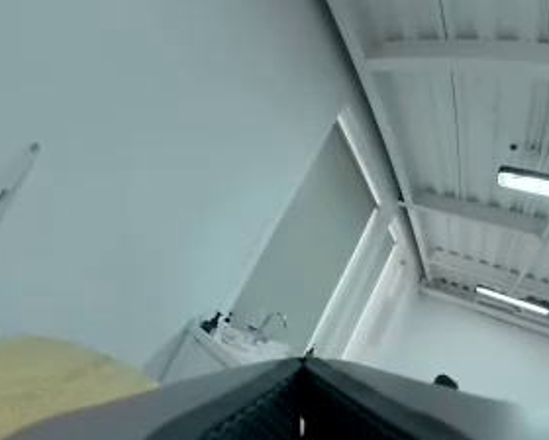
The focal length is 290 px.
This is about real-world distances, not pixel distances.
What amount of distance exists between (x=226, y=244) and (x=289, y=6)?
4.031 ft

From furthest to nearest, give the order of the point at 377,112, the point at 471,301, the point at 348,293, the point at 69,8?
the point at 471,301 → the point at 348,293 → the point at 377,112 → the point at 69,8

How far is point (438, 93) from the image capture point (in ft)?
5.410

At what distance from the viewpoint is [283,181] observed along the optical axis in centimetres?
158.4

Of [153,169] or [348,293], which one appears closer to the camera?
[153,169]

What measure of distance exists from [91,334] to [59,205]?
505mm

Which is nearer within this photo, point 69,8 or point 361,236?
point 69,8

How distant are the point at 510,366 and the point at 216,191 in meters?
4.398

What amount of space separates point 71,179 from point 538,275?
424.2 cm

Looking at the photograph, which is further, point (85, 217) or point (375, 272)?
point (375, 272)

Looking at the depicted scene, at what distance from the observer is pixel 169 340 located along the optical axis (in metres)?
1.277

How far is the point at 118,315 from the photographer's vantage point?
42.74 inches

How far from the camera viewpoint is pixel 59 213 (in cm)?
87.4

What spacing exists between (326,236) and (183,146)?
135.3 cm

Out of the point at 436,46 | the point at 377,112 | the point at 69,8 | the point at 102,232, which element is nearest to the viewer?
the point at 69,8

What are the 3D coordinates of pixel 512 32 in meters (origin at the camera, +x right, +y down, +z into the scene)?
(1.169, -0.952, 1.059)

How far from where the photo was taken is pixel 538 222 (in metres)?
1.978

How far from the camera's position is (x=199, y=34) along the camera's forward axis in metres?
1.047

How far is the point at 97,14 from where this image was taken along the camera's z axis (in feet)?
2.558

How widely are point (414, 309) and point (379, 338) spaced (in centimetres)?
94.6

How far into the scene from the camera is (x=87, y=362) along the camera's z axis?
0.638m

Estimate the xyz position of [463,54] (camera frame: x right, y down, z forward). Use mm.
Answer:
(963, -869, 1235)

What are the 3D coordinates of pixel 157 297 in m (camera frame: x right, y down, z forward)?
(-0.493, 0.324, 1.199)
